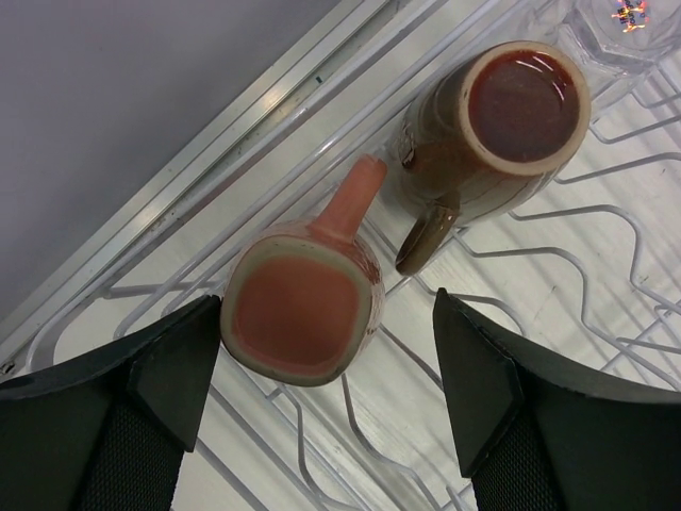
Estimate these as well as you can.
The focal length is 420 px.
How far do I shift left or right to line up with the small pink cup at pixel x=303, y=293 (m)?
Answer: 0.005 m left
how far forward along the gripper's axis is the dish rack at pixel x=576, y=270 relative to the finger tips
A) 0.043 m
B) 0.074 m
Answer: B
